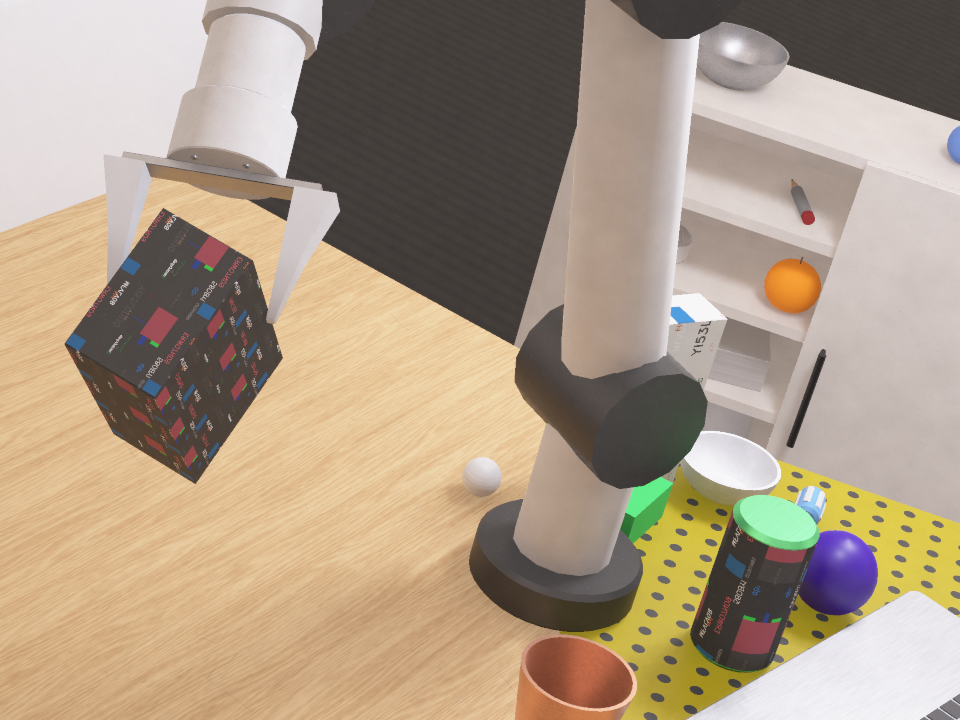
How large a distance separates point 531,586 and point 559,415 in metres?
0.135

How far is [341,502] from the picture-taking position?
73.39 inches

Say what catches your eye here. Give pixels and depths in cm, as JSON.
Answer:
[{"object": "box", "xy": [177, 345], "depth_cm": 140.6}]

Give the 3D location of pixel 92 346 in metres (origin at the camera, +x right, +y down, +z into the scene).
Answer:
(-0.227, -0.008, 1.407)

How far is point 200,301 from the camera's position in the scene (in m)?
1.415

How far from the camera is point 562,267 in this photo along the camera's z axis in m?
3.200

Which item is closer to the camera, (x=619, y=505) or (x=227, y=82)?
(x=227, y=82)

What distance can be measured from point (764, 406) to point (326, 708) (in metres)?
1.786

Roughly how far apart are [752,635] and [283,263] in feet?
1.629

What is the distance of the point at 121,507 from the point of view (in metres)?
1.788

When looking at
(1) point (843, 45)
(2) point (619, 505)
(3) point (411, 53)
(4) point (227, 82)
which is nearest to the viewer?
(4) point (227, 82)

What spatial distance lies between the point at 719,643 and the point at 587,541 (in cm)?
12.5

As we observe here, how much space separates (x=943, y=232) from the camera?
3.142 metres

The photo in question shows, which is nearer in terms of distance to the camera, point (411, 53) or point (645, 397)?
point (645, 397)

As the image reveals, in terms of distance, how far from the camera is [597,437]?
66.52 inches

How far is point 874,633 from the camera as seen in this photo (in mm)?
1861

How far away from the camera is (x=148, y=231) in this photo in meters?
1.431

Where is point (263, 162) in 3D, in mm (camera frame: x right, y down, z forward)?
(-136, -124, 1510)
